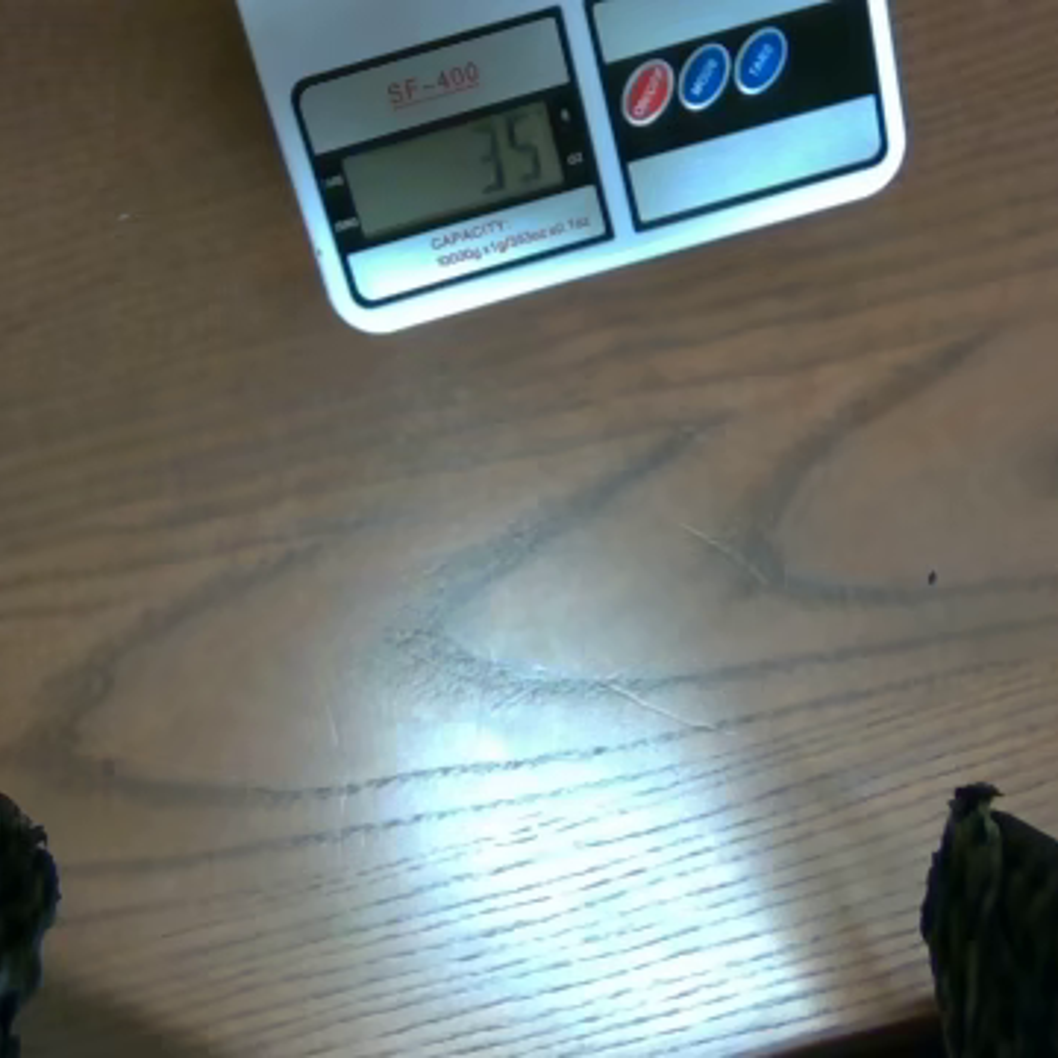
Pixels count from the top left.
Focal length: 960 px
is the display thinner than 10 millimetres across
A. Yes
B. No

B.

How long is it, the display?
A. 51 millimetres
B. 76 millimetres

A.

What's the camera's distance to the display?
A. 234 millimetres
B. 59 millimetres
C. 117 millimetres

A.

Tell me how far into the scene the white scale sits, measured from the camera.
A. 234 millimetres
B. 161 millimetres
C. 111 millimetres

A.

